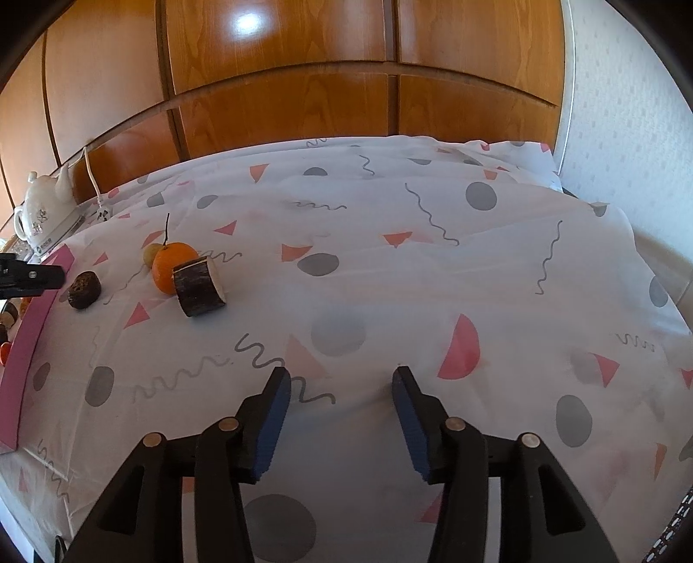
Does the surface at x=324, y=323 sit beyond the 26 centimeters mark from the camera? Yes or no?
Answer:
no
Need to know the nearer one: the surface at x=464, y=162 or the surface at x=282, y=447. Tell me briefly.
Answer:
The surface at x=282, y=447.
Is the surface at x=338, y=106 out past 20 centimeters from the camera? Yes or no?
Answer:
yes
